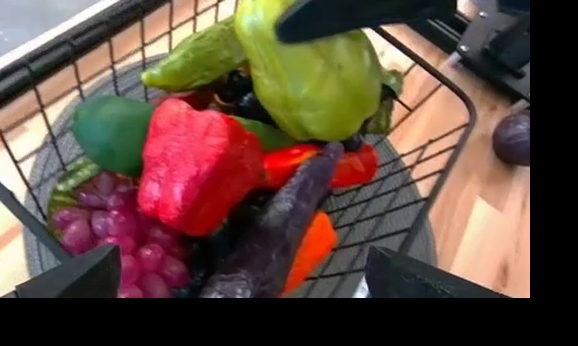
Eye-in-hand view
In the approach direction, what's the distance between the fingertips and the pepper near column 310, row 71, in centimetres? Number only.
14.6
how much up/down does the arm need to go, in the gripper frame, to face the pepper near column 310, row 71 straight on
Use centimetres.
up by 4.9
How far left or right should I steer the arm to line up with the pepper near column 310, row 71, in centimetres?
right by 4.6
